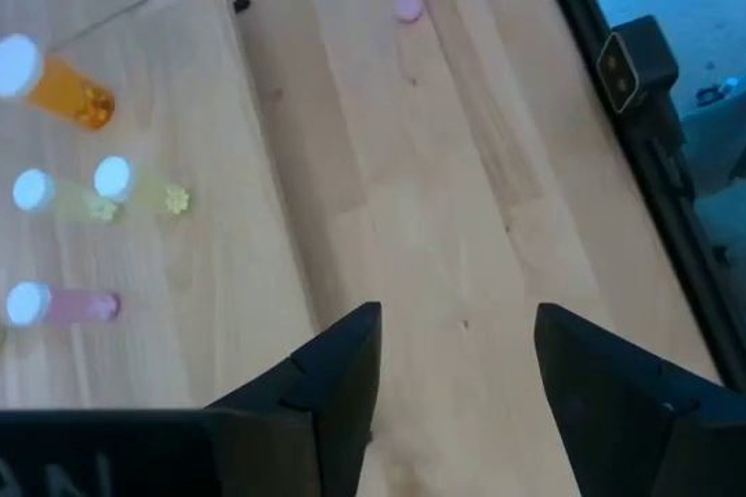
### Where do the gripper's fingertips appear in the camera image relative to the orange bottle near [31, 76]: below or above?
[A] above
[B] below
B

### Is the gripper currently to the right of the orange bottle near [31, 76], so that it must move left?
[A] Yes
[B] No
A

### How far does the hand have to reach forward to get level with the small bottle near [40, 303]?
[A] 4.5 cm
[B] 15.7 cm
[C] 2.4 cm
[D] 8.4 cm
B

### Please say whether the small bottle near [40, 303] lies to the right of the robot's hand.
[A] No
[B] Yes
A

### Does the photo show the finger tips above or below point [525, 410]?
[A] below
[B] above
B

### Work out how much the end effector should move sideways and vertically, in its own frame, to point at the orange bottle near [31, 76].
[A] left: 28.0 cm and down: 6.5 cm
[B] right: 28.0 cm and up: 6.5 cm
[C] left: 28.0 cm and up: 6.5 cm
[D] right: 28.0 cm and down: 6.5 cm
C

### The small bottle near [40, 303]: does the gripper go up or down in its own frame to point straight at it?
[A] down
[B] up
A

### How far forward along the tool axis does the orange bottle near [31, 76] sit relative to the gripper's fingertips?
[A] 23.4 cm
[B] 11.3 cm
A

